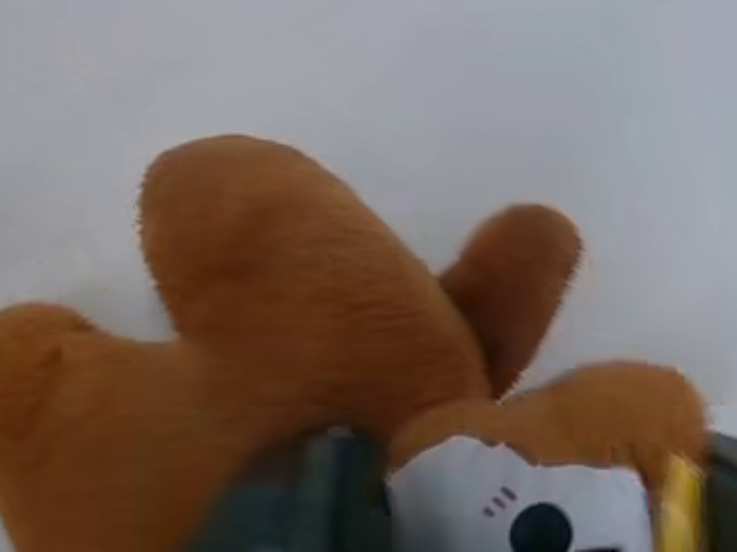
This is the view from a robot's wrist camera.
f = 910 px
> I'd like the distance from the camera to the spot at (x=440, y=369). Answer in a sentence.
The range from the camera to the spot at (x=440, y=369) is 102 millimeters.
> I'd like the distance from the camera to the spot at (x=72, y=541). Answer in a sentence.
The range from the camera to the spot at (x=72, y=541) is 98 millimeters.
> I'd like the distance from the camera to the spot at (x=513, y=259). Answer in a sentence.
The range from the camera to the spot at (x=513, y=259) is 119 millimeters.
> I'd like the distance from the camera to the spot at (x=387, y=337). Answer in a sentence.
The range from the camera to the spot at (x=387, y=337) is 103 millimeters.
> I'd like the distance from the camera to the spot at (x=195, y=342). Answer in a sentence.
The range from the camera to the spot at (x=195, y=342) is 107 millimeters.
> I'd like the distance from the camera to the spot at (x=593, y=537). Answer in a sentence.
The range from the camera to the spot at (x=593, y=537) is 80 millimeters.
